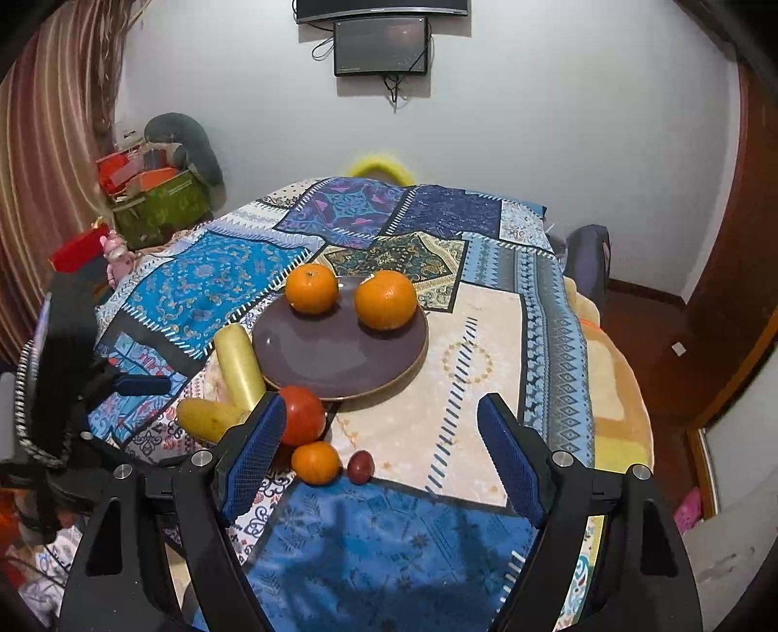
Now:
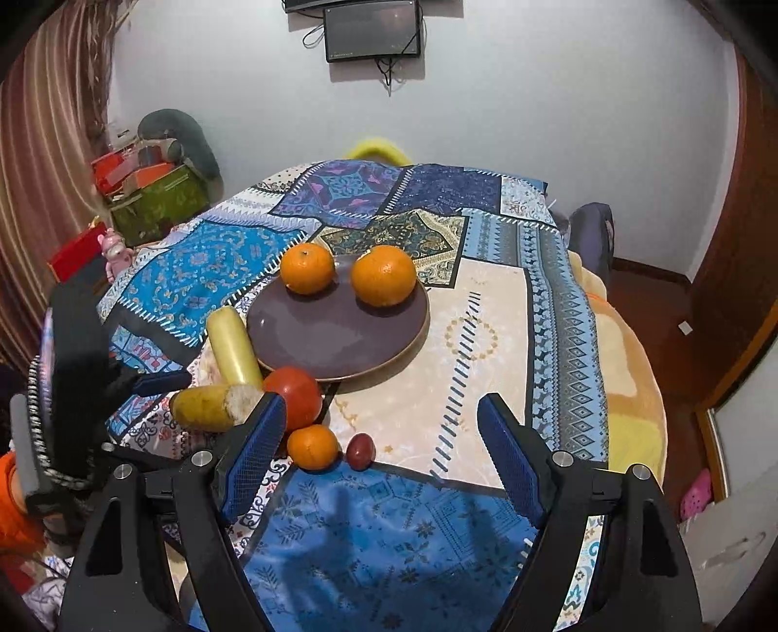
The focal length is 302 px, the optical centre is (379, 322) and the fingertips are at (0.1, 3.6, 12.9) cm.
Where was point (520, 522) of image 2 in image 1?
[508, 535]
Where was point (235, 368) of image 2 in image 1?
[242, 384]
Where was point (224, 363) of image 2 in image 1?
[231, 379]
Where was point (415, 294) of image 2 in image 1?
[415, 319]
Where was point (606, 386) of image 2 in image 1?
[594, 410]
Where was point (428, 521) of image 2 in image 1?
[423, 533]
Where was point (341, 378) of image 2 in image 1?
[343, 398]
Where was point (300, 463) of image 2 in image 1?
[303, 477]
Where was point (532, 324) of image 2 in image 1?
[525, 349]
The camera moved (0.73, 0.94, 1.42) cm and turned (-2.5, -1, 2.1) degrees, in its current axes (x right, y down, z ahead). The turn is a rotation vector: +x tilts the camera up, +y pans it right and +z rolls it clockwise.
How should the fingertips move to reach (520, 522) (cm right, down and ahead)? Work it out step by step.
Match in image 1: (508, 535)
Lens distortion: too large to triangulate
Depth: about 16.2 cm
Right of the camera: about 10.0 cm
Down from the camera: about 14.2 cm
Offset = (right, down, depth) - fingertips = (10.0, 14.2, 16.2) - (0.1, 3.6, 12.9) = (9.9, 10.6, 3.3) cm
Between the fingers? no
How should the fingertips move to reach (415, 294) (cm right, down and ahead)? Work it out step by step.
Match in image 1: (415, 319)
Lens distortion: small
Without the rotation = (415, 319) rotated by (2.5, 1, -2.1) degrees = (420, 304)
Disparity in y = 304 - 294 = 10 px
Pixels from centre = 304 - 322 = -18 px
Depth = (focal length * move down - pixels from centre * move ahead) / disparity = (302 * 0.94 - (-18) * 1.42) / 10 = (283.88 - (-25.56)) / 10 = 309.44 / 10 = 30.9 cm
Right of the camera = (x - centre x) * depth / focal length = (415 - 379) * 30.9 / 302 = 3.7 cm
Down from the camera = (y - centre y) * depth / focal length = (294 - 322) * 30.9 / 302 = -2.9 cm
Offset = (right, down, depth) - fingertips = (3.7, -2.9, 30.9) - (0.1, 3.6, 12.9) = (3.6, -6.5, 18.0) cm
Between the fingers? no
